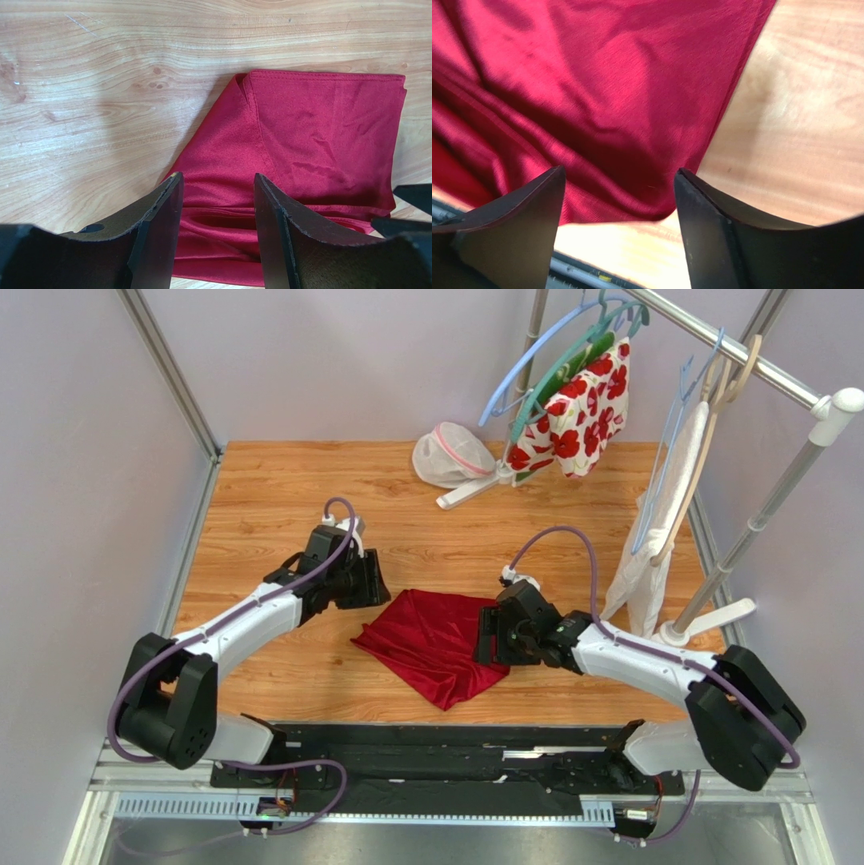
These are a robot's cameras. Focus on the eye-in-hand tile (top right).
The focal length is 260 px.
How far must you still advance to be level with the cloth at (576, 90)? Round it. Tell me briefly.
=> The approach-axis offset between the TCP and the cloth at (576, 90) is 0.05 m.
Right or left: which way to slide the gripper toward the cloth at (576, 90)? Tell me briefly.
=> To reach the cloth at (576, 90), the hand has to go left.
